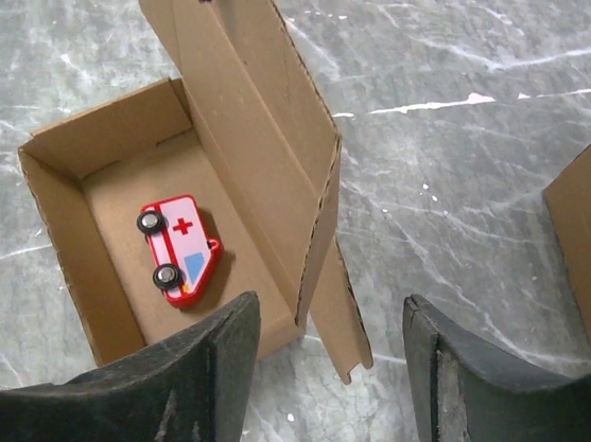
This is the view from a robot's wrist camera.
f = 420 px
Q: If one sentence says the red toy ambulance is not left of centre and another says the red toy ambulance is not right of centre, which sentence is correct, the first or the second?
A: the second
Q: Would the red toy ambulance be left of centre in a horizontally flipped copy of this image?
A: no
